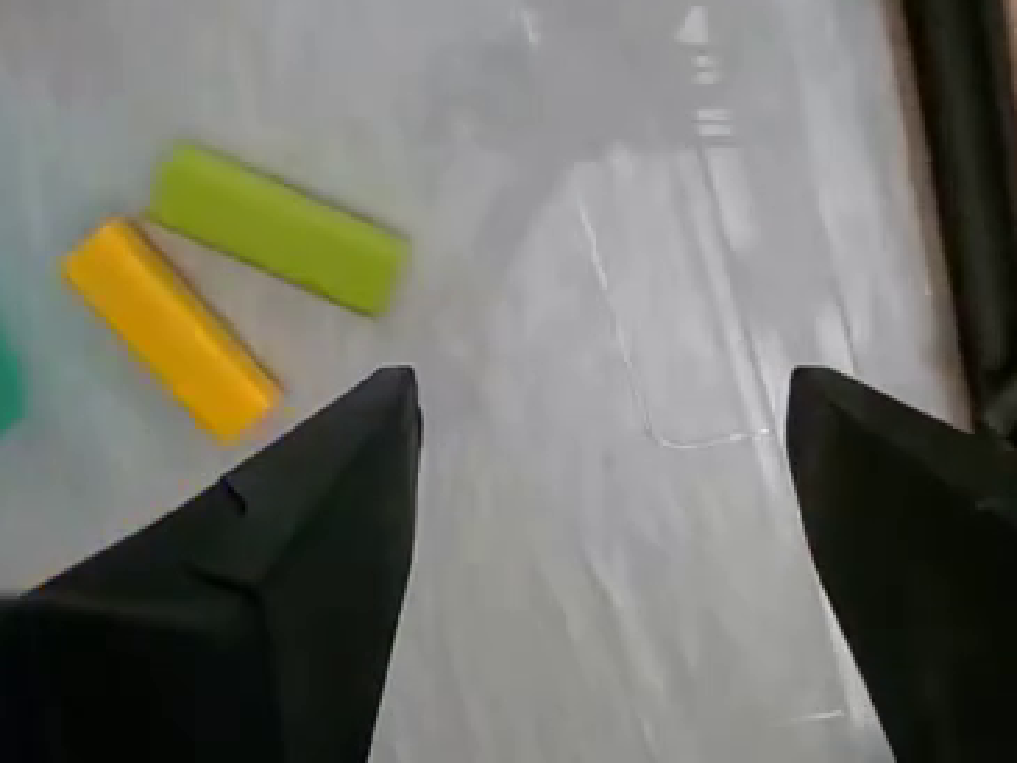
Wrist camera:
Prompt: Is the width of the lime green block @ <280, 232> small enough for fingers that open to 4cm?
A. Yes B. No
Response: A

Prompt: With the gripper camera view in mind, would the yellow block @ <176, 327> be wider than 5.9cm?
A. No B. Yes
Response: A

